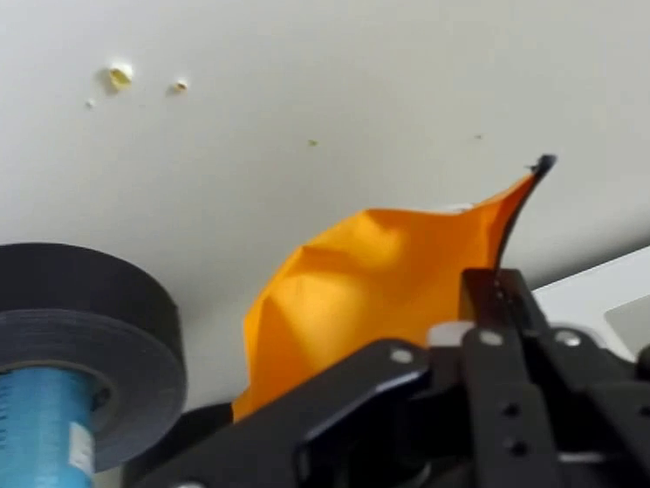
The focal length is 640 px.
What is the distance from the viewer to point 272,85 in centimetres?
32.2

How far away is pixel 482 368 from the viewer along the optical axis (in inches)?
4.42

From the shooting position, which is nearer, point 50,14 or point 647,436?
point 647,436

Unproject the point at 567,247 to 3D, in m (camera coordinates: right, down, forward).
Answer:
(0.179, 0.003, 0.459)

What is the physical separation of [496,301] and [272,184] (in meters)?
0.236

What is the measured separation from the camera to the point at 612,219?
449 millimetres

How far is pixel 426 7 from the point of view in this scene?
31.1cm

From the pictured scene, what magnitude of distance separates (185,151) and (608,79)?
9.65 inches

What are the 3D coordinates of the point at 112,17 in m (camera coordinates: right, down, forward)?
(-0.091, -0.098, 0.284)

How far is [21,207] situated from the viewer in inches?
13.31

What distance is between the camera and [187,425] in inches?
19.07

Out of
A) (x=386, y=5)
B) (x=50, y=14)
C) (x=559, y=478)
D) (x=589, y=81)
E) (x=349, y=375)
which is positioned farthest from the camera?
(x=589, y=81)

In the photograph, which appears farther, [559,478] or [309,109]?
[309,109]

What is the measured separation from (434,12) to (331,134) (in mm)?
83

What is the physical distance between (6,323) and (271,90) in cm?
17.2

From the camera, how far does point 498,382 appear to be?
10.4 cm

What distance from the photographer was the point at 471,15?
31.9 cm

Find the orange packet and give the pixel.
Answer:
(343, 289)
